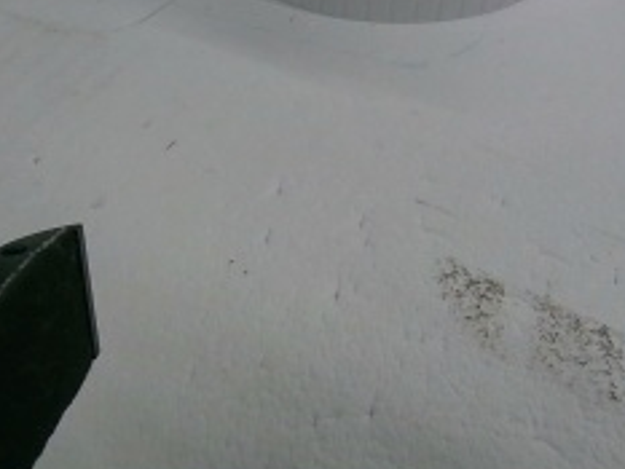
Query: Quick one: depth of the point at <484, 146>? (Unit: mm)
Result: 197 millimetres
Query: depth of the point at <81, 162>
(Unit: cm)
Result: 18.9 centimetres
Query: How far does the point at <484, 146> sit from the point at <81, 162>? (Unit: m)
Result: 0.134 metres
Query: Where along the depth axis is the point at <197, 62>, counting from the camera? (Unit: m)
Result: 0.224 metres
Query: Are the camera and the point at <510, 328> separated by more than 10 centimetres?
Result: yes
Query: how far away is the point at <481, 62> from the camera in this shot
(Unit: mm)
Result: 227 millimetres
